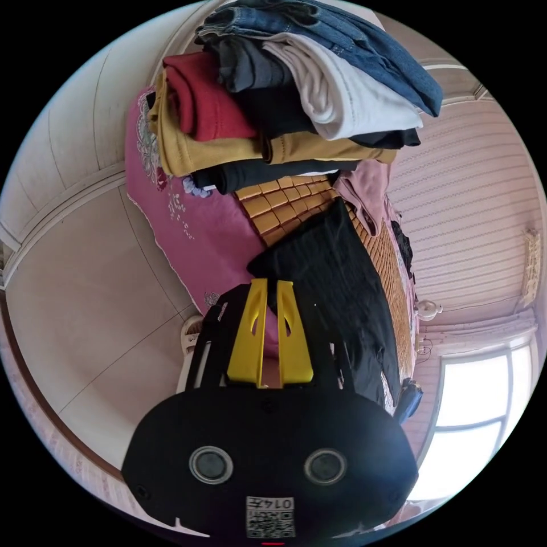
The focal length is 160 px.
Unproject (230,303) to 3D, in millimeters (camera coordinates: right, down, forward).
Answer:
(-27, 15, 94)

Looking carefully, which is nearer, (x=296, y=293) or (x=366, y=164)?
(x=296, y=293)

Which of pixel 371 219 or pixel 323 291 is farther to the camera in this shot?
pixel 371 219

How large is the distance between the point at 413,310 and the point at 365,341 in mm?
1534

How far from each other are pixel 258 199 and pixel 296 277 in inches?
4.45

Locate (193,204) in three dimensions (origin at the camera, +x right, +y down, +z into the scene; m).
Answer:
(-0.103, -0.095, 0.175)

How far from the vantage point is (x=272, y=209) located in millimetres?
207

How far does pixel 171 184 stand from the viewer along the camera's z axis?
17.2cm

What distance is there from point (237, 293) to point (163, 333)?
59.7 centimetres

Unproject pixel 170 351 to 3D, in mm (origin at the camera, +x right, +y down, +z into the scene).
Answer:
(-403, 277, 502)

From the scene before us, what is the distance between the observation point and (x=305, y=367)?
6.3 centimetres

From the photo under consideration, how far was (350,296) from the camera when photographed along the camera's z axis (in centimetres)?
27.8

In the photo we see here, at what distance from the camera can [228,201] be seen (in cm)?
17.5

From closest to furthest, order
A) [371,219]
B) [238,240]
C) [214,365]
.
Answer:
1. [214,365]
2. [238,240]
3. [371,219]

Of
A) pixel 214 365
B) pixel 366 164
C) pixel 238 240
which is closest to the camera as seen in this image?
pixel 214 365

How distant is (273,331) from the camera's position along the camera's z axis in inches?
8.40

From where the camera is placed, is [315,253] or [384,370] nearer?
[315,253]

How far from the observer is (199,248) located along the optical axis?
21.1 centimetres

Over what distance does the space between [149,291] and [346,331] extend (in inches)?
25.20

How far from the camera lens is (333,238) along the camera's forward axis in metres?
0.263

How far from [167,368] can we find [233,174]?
0.679m

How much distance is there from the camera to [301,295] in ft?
0.343

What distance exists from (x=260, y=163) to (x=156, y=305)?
23.75 inches
